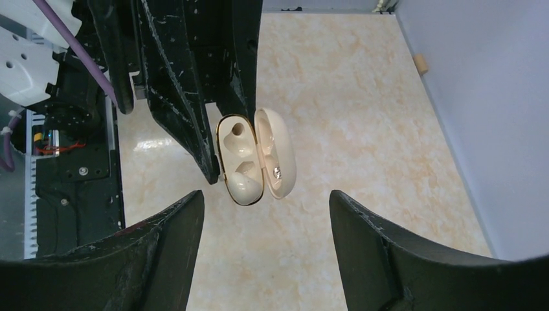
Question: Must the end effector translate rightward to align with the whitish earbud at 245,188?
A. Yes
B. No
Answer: B

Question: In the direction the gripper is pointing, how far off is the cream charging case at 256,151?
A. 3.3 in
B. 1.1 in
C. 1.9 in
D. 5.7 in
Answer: B

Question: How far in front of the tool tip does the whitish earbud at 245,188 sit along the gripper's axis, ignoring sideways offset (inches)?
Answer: 0.3 in

